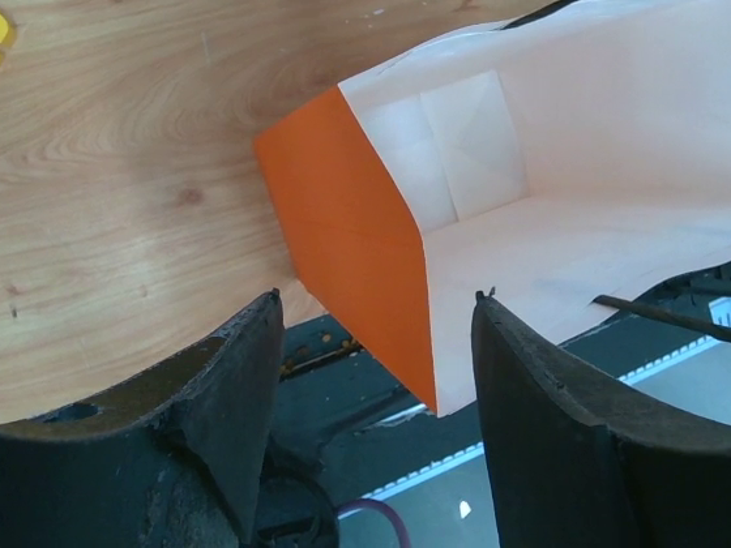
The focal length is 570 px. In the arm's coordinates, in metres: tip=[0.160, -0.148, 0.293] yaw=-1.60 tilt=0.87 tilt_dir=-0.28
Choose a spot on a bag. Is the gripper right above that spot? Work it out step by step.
Bag: at (462, 155)
Going straight down, the gripper lands at: (268, 241)
Gap right in the image: about 0.129 m
Gap up in the image: about 0.063 m
Image right, in the arm's axes = (cos(yaw), sin(yaw)) = (cos(-1.60), sin(-1.60)) = (-0.029, -1.000)
Image up, in the arm's axes = (-sin(yaw), cos(yaw)) = (1.000, -0.029)
Move = gap right * image right + gap up * image up = 0.129 * (-0.029, -1.000) + 0.063 * (1.000, -0.029) = (0.059, -0.131) m
New position = tip + move = (0.160, -0.148) + (0.059, -0.131) = (0.219, -0.279) m
Length of the move = sqrt(0.059^2 + (-0.131)^2) = 0.144 m
Lined up (within 0.02 m)? 0.144 >= 0.02, so no
